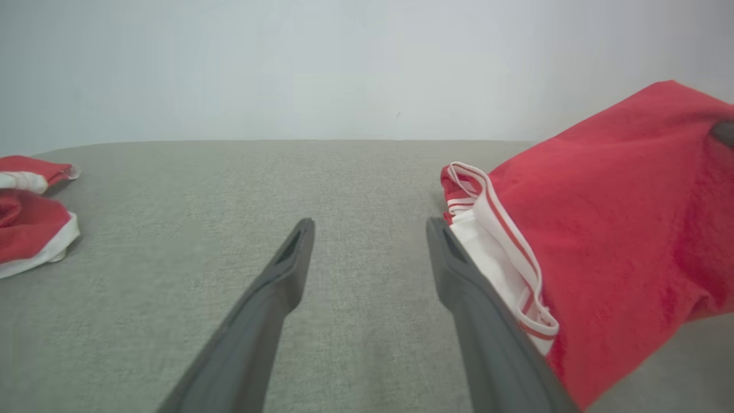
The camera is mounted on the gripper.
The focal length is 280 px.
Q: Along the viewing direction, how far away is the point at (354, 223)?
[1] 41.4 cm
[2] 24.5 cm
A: 2
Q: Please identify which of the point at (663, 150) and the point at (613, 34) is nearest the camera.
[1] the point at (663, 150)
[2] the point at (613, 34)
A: 1
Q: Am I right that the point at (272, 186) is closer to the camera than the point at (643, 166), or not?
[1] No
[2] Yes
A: 1
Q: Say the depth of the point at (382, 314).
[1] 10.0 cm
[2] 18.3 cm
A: 2
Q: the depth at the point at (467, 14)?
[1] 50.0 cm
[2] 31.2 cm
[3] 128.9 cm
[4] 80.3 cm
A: 1
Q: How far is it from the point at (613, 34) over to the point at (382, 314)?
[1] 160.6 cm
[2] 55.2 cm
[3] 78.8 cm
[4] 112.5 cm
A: 3
